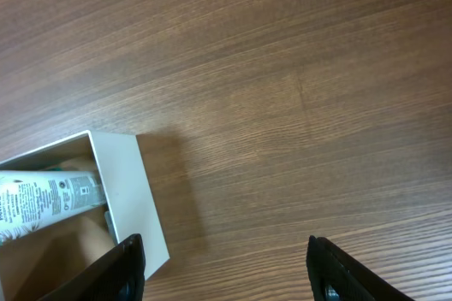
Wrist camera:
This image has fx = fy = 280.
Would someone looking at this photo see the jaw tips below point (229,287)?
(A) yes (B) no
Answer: B
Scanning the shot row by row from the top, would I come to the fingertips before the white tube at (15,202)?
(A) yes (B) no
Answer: B
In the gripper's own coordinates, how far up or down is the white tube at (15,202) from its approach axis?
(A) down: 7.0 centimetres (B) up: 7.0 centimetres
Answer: A
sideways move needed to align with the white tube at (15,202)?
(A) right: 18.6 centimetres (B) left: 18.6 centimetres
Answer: B
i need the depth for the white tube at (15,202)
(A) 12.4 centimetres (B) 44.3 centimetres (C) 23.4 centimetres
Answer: C
